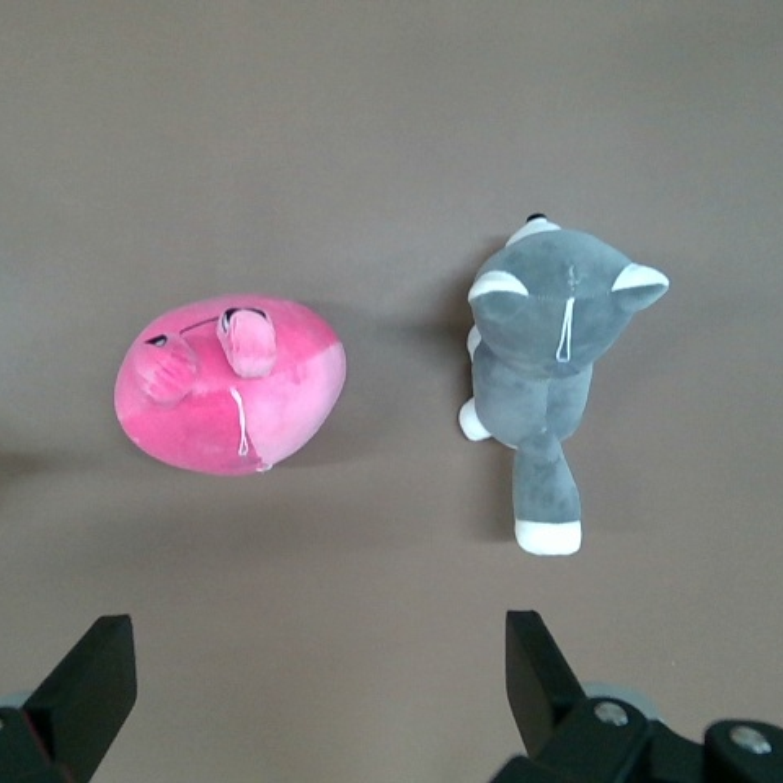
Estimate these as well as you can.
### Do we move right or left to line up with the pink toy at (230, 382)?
left

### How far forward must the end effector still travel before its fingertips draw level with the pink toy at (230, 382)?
about 11.2 inches

